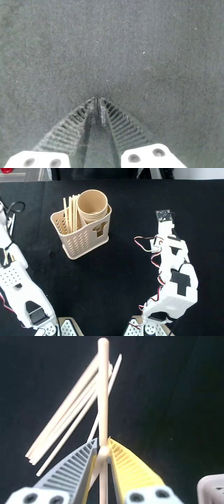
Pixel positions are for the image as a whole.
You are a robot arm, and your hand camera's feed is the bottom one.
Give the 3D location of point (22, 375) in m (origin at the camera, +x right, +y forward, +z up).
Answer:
(-0.135, 0.251, 0.068)

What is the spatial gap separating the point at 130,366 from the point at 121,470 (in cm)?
18.1

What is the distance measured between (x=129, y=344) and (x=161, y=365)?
57 mm

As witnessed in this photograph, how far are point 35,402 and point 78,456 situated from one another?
17.4cm

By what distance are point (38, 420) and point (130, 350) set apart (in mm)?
178

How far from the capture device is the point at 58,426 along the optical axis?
0.821 ft

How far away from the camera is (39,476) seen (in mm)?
255

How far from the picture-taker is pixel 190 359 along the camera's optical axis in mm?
234

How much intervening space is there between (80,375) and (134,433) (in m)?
0.123

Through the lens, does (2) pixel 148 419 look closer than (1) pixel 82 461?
No

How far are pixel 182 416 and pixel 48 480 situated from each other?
0.212 meters

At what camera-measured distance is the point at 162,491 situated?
77 millimetres

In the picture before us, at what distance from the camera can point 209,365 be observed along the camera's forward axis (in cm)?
23.3

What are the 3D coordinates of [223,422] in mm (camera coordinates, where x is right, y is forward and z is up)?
(170, 235, -5)

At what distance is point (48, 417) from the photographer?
0.251 meters

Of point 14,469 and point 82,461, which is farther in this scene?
point 14,469

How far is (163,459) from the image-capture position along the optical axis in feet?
0.795

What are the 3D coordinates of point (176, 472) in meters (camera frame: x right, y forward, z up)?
(0.103, 0.242, -0.082)

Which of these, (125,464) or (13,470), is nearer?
(125,464)

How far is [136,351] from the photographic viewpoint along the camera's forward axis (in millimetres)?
239

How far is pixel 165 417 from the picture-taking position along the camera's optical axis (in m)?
0.240
